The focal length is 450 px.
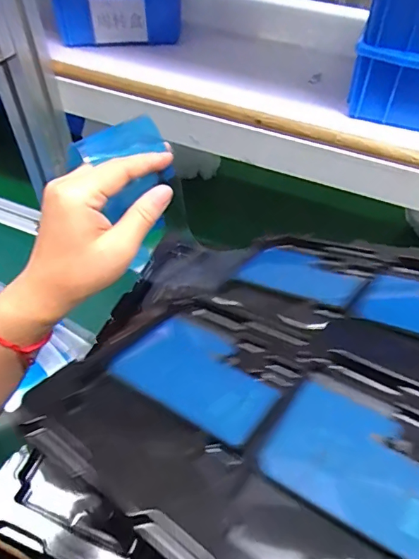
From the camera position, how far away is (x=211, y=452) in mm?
222

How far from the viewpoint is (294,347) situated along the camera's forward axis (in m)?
0.270

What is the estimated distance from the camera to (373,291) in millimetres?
325

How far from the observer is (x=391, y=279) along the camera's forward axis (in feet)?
1.095

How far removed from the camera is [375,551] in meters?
0.191

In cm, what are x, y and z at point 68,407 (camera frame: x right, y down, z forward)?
(-7.2, 6.5, 23.7)

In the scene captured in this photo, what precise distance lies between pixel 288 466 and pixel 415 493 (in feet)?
0.189

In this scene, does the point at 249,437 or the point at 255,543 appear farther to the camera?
the point at 249,437

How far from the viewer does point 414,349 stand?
10.73 inches

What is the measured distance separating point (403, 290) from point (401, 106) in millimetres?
159

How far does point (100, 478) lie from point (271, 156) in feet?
1.256

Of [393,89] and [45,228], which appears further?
[393,89]

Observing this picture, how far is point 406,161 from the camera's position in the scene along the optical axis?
14.38 inches

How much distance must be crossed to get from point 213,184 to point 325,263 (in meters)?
0.379

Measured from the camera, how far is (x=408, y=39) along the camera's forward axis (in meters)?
0.326

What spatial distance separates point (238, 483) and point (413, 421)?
0.314 ft

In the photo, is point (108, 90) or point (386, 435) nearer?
point (386, 435)

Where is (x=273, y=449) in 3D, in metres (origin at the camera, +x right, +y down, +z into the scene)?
(0.031, 0.082, 0.221)

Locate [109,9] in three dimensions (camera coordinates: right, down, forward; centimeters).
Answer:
(-9.7, -26.4, 43.5)

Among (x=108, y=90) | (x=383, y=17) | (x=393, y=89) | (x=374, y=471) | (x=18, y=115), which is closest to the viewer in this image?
(x=374, y=471)

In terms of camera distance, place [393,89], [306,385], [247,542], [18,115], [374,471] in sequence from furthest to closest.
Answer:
[18,115], [393,89], [306,385], [374,471], [247,542]

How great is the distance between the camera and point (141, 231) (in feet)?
1.034

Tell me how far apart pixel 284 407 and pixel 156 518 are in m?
0.085
